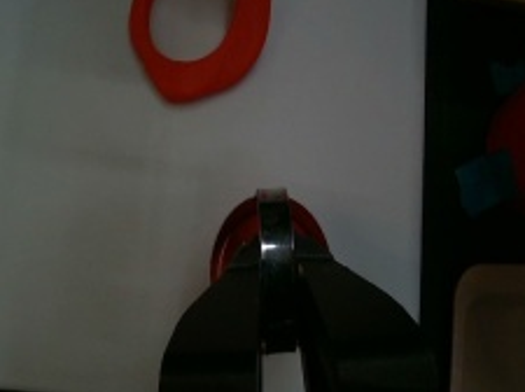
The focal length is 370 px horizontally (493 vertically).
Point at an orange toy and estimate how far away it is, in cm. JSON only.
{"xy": [246, 38], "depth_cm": 21.1}
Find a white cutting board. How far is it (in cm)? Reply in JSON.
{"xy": [92, 208], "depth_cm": 20.9}
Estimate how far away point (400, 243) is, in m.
0.217
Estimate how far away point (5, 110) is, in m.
0.212
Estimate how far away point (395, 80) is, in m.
0.229
